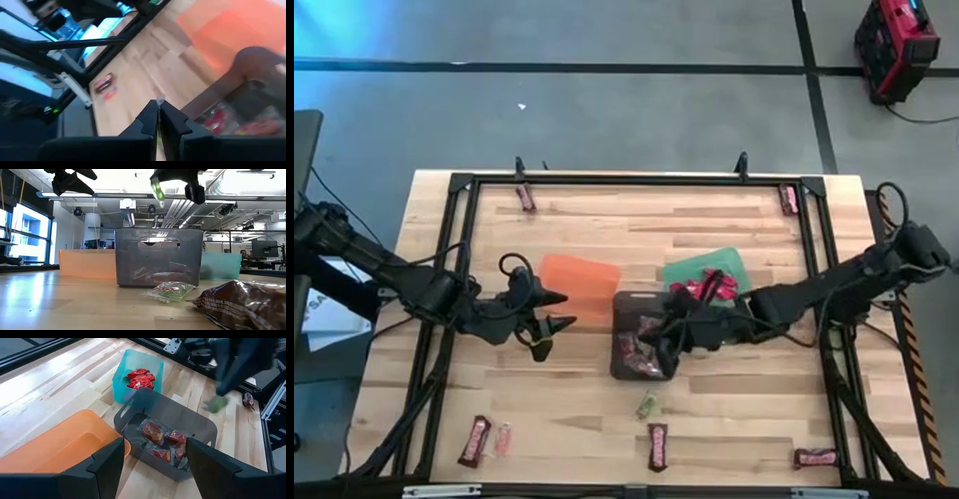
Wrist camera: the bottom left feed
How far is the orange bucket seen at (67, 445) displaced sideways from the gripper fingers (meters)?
left 0.171 m
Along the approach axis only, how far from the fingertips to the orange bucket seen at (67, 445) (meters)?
0.167 m
